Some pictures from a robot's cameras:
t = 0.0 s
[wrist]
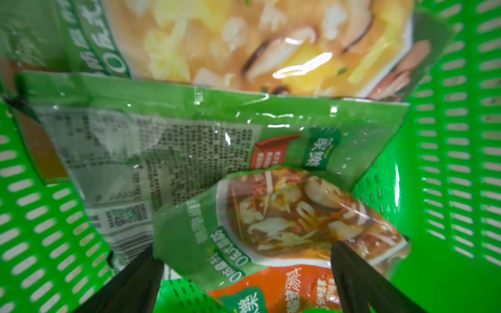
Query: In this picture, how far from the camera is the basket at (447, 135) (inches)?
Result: 4.0
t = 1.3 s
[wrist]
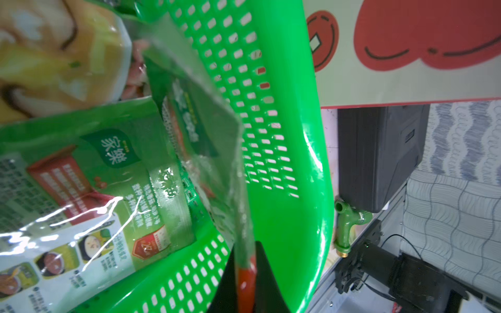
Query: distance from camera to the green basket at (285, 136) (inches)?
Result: 4.0
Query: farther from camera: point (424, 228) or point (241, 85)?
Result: point (424, 228)
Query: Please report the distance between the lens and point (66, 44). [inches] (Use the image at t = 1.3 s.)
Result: 2.8
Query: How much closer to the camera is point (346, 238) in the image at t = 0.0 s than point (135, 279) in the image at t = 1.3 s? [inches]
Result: 1.9
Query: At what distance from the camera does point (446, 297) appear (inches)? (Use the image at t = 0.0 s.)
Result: 4.3
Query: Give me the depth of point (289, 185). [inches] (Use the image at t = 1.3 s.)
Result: 4.7
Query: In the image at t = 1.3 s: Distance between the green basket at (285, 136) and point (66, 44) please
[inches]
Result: 4.1
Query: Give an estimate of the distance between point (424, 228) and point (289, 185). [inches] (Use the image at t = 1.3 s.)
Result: 28.9
